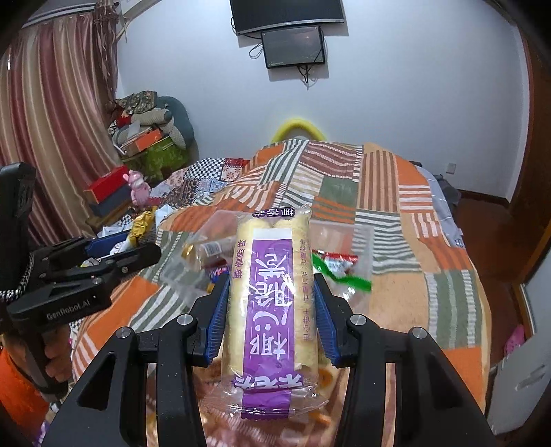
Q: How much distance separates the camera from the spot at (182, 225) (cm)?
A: 43 centimeters
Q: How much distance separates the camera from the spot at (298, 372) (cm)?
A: 8 centimeters
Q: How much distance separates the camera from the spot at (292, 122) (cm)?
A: 139 centimeters
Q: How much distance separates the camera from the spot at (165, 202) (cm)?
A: 93 centimeters
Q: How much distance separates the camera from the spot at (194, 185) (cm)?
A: 104 centimeters
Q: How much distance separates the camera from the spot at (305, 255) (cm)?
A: 11 centimeters
